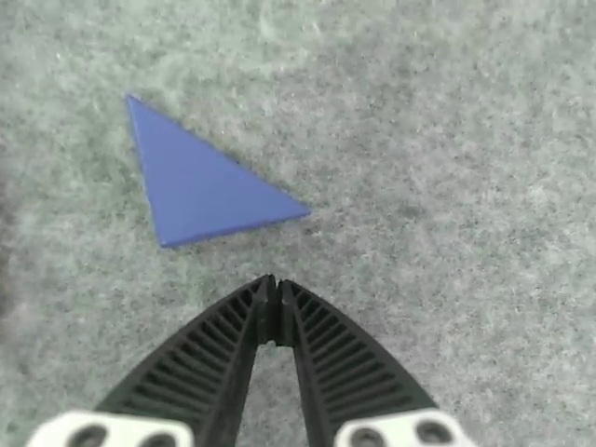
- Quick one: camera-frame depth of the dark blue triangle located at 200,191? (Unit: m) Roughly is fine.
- Approximately 0.13 meters
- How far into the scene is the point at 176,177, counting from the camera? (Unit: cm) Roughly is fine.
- Approximately 13 centimeters
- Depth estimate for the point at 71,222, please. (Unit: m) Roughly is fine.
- Approximately 0.13 meters
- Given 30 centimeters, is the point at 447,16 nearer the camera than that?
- Yes
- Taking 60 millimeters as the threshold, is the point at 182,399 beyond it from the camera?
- Yes
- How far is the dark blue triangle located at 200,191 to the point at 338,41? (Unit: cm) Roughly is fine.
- Approximately 7 centimeters
